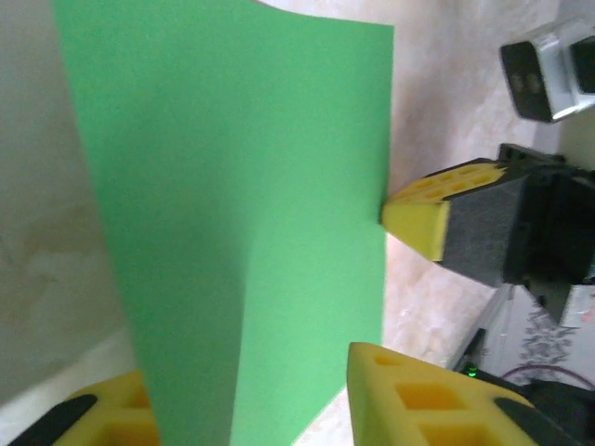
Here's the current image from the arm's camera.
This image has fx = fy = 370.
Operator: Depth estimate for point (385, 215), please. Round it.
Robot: 20 centimeters
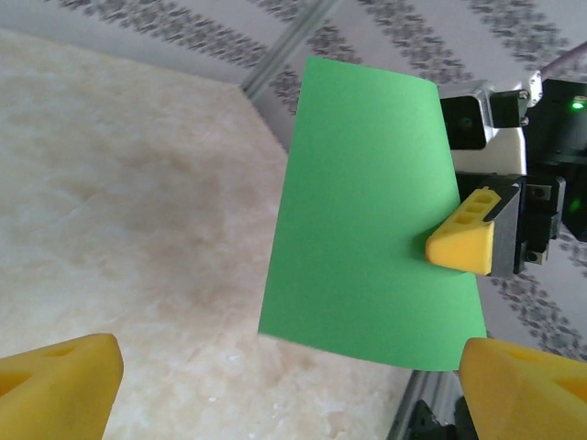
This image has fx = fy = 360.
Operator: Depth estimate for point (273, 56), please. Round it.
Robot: 85 centimeters
